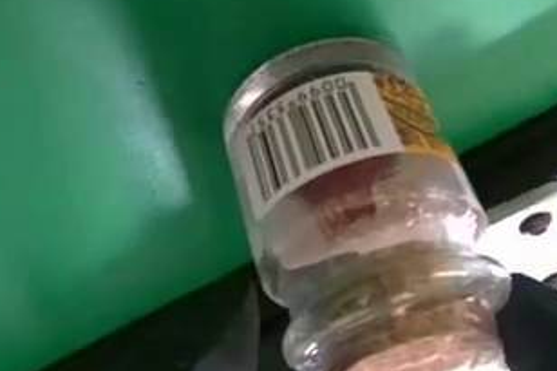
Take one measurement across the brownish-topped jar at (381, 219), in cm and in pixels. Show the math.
Real span ≈ 4.0 cm
Edge pixels: (255, 260), (472, 190)
Span in pixels = √((472 − 255)² + (260 − 190)²) = 228 px
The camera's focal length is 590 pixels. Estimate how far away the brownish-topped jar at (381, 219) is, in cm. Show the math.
Distance from the camera = focal length × real span ÷ span in pixels = 590 × 4.0 ÷ 228 = 10.4 cm
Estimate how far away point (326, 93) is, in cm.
10.4
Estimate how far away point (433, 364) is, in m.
0.10
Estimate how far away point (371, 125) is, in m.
0.10
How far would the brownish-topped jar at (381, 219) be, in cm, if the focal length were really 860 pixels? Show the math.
Distance from the camera = focal length × real span ÷ span in pixels = 860 × 4.0 ÷ 228 = 15.1 cm
